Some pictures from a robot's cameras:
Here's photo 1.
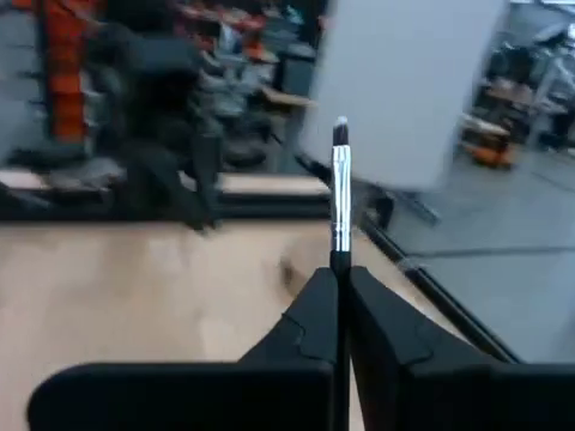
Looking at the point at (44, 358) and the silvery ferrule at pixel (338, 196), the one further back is the point at (44, 358).
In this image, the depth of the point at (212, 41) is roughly 190.8 cm.
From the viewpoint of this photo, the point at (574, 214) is 354.6 cm away.
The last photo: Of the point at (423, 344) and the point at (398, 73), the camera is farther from the point at (398, 73).
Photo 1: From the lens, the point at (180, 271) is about 46.8 cm away.
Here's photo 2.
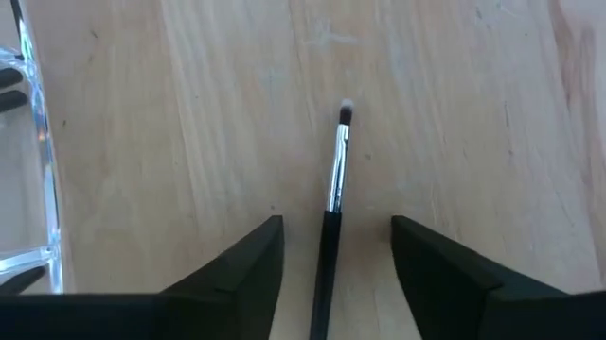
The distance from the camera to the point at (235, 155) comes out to 8.7 cm.
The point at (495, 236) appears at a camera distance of 8.9 cm.
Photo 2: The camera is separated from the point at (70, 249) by 8.7 cm.
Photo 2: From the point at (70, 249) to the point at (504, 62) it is 13.4 cm.
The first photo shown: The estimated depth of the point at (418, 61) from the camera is 33.4 cm.
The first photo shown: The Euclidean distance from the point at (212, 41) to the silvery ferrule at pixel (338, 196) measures 201.9 cm.
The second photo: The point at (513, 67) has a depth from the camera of 8.5 cm.
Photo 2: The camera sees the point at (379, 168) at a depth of 8.7 cm.
